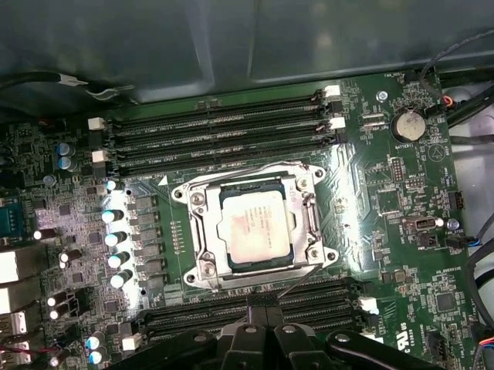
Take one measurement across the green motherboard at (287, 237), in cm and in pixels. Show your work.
Actual size ≈ 27.7 cm
Endpoints: (50, 265), (461, 217)
Size in pixels = √((461 − 50)² + (265 − 217)²) = 414 px
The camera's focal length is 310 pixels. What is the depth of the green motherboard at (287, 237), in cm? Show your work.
Depth = focal length × actual size / size in pixels = 310 × 27.7 / 414 = 20.7 cm
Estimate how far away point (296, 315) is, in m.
0.194
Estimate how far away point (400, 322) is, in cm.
20.6
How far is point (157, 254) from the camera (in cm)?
19.3
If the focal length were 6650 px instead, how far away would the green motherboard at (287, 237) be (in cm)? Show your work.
Depth = focal length × actual size / size in pixels = 6650 × 27.7 / 414 = 444.9 cm
